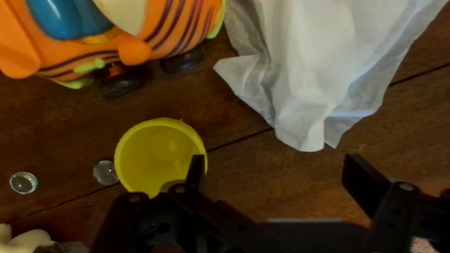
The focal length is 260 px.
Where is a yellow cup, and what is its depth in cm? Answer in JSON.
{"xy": [154, 155], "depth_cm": 20.4}
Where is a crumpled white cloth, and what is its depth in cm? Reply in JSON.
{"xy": [309, 70], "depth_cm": 14.5}
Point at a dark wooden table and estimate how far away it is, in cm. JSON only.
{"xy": [267, 189], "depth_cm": 21.9}
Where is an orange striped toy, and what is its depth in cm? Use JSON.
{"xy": [154, 35], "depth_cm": 12.4}
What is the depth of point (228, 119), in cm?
19.8
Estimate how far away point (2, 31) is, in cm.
11.7
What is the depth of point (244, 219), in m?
0.089
